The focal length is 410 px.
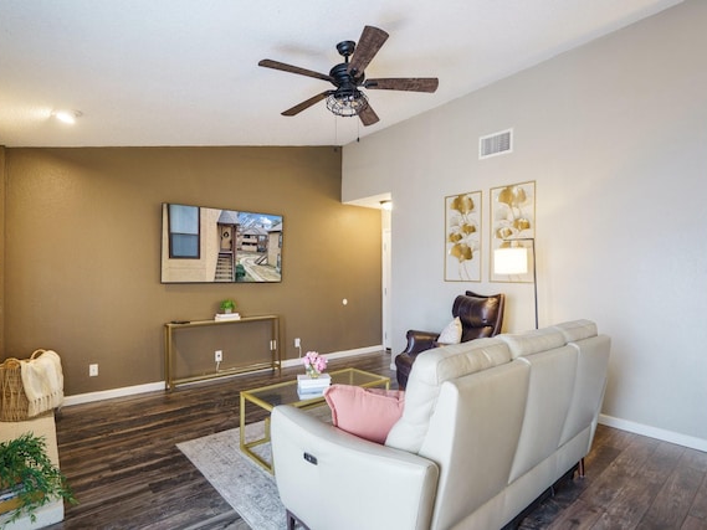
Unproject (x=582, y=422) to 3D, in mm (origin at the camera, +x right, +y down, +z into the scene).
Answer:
(1299, 895, 2330)

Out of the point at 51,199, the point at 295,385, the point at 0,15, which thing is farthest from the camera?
the point at 51,199

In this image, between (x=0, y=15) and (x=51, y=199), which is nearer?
(x=0, y=15)

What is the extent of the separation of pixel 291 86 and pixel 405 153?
6.97 feet

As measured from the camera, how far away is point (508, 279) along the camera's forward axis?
409cm

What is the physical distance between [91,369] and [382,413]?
3609 mm

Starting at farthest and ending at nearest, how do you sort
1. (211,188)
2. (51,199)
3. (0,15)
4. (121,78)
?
(211,188), (51,199), (121,78), (0,15)

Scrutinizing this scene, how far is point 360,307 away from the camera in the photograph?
632 cm

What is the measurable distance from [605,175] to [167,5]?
3359mm

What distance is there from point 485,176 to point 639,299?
1827 millimetres

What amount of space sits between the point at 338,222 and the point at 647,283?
153 inches

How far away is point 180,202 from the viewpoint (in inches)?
183

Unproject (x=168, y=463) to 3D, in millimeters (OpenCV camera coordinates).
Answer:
(-1230, 1322, 2770)

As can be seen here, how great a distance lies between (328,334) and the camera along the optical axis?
5.94 m

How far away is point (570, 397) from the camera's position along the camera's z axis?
6.92 feet

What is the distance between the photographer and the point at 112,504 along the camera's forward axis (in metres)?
2.30

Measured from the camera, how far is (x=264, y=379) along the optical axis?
15.9 ft

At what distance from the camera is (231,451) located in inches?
115

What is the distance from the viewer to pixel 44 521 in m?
2.09

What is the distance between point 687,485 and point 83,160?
546cm

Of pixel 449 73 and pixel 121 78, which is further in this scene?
pixel 449 73

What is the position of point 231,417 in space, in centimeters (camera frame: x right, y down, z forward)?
(-106, 133, 361)

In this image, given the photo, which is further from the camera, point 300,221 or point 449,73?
point 300,221
